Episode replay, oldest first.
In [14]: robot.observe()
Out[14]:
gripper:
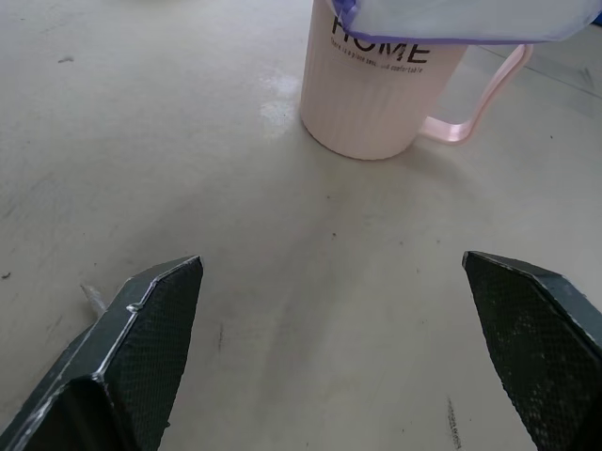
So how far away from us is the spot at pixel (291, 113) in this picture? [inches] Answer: ~8.1 in
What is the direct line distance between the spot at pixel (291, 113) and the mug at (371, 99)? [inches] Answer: ~2.2 in
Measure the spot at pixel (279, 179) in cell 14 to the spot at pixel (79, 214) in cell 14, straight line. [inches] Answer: ~3.5 in
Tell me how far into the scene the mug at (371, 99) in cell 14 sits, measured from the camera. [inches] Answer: ~6.5 in
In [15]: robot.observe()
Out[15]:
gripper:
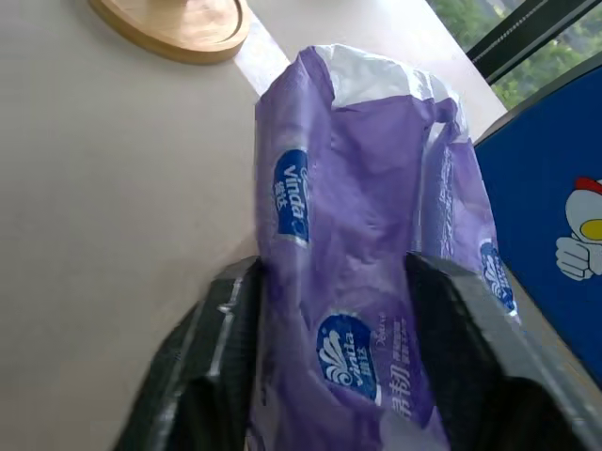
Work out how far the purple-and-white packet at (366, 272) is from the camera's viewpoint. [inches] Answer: ~4.7 in
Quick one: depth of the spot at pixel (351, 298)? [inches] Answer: ~4.4 in
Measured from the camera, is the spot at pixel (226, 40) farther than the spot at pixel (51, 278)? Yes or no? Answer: yes
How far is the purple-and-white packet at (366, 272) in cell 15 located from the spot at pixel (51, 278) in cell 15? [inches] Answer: ~5.3 in
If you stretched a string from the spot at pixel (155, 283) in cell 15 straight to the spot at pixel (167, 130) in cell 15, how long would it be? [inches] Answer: ~3.8 in
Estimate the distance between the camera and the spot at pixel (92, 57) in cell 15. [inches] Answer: ~8.6 in
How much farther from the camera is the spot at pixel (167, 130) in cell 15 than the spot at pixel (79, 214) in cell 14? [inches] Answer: 2.7 in
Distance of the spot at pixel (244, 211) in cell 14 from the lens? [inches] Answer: ~6.5 in
